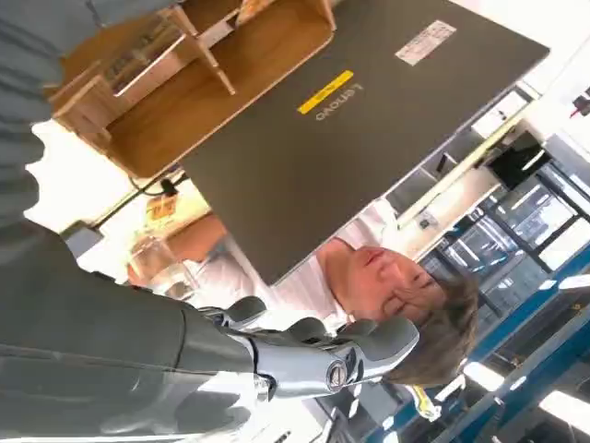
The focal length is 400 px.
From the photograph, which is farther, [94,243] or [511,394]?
[511,394]

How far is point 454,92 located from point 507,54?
0.07 meters

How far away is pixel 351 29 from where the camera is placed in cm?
48.5

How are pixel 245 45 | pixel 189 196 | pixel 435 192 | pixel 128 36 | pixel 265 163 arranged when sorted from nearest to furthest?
1. pixel 128 36
2. pixel 245 45
3. pixel 265 163
4. pixel 189 196
5. pixel 435 192

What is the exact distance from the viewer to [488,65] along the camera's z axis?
394 mm

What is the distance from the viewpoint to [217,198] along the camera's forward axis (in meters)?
0.43

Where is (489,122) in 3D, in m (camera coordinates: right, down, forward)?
(1.300, -0.661, 2.607)

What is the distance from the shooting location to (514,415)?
10.951 ft

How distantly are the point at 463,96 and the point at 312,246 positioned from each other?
0.21 metres

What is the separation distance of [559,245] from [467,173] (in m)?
2.90

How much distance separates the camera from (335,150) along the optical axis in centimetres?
40.9

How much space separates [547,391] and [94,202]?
13.292 feet

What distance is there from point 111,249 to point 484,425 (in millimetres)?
3781

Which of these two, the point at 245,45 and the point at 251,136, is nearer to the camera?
the point at 245,45

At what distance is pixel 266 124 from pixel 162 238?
1.105ft

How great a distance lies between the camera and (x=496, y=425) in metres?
3.34

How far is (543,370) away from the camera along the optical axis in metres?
3.38

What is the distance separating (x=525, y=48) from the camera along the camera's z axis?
1.277 feet

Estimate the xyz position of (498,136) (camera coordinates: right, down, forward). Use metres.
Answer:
(1.347, -0.565, 2.589)

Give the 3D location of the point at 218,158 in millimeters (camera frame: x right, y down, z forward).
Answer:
(-86, -72, 458)

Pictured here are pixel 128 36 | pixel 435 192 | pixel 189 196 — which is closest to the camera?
pixel 128 36

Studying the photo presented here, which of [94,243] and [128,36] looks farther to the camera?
[94,243]

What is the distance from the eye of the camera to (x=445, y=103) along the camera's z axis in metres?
0.39
